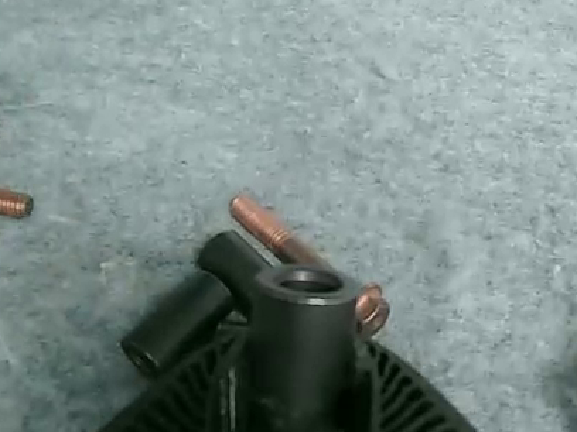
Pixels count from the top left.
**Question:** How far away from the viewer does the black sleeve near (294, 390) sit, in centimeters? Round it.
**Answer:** About 12 centimeters

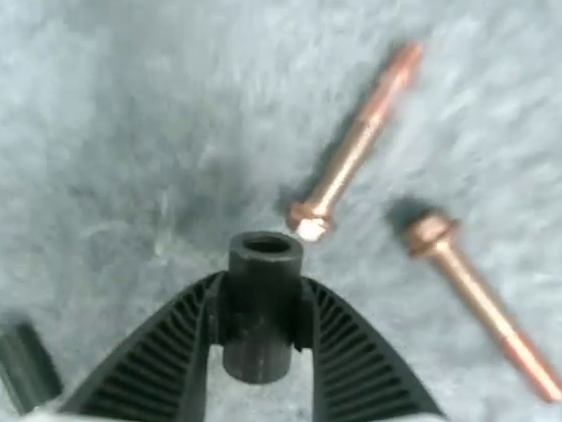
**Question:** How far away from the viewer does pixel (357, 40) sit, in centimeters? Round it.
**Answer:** About 16 centimeters

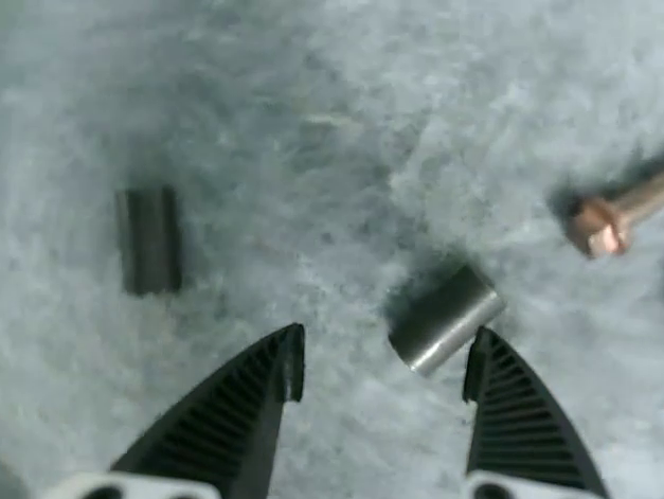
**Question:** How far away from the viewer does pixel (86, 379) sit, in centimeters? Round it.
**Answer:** About 18 centimeters

